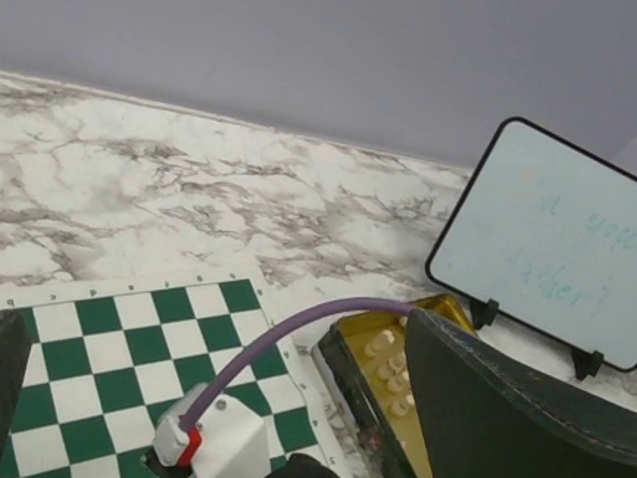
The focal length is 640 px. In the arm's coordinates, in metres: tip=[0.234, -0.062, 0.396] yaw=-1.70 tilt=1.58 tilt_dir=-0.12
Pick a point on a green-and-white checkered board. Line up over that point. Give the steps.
Green-and-white checkered board: at (137, 339)
Going straight down, the gripper lands: below the image
Gap right in the image ≈ 0.049 m
Gap up in the image ≈ 0.232 m
Image right, in the arm's axes = (cos(yaw), sin(yaw)) = (cos(-1.70), sin(-1.70)) = (-0.129, -0.992)
Image up, in the arm's axes = (-sin(yaw), cos(yaw)) = (0.992, -0.129)
Move = gap right × image right + gap up × image up = 0.049 × (-0.129, -0.992) + 0.232 × (0.992, -0.129) = (0.224, -0.079) m
New position = tip + move = (0.234, -0.062) + (0.224, -0.079) = (0.458, -0.141) m
Length of the move = √(0.224² + (-0.079)²) = 0.238 m
Lined up already (within 0.02 m)? 0.238 ≥ 0.02, so no
